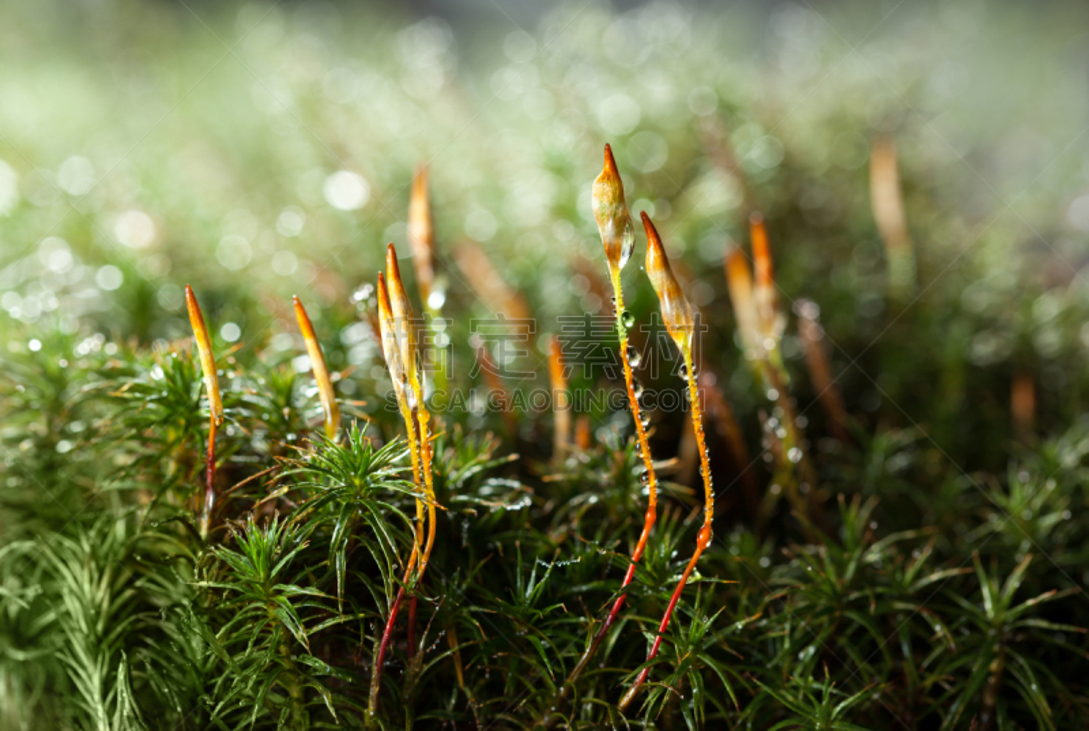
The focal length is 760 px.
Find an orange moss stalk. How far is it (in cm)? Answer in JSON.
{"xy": [615, 263], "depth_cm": 4.5}
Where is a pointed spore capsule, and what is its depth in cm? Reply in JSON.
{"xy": [613, 215], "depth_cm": 4.3}
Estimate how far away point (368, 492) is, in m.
0.049
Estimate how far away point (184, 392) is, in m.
0.056
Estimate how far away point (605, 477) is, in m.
0.059
